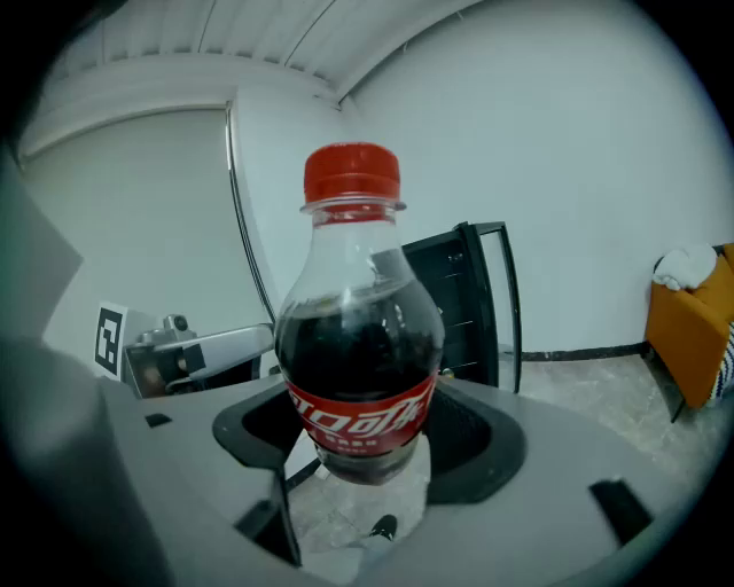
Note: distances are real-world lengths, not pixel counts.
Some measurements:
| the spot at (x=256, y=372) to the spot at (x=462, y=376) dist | 38.5 in |
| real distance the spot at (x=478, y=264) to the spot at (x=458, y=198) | 30.3 in |
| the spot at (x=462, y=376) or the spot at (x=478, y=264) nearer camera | the spot at (x=478, y=264) |
